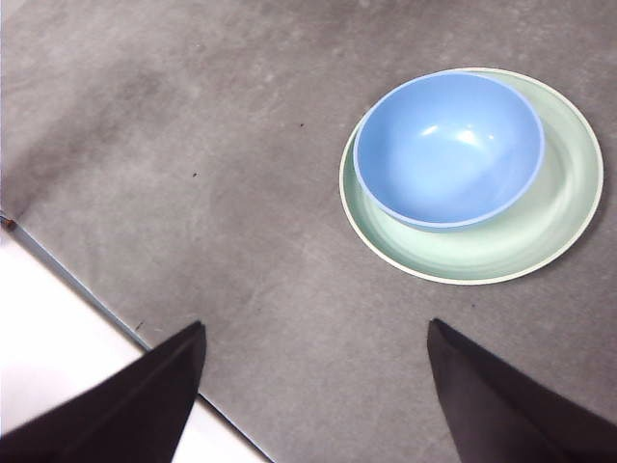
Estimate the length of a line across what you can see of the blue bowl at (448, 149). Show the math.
Actual span: about 13.7 cm
Opposite edges: (358, 179), (538, 119)
Span in pixels = sqrt((538 - 358)^2 + (179 - 119)^2) = 190 px
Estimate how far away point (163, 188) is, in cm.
45.1
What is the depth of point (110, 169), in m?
0.481
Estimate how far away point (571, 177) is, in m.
0.346
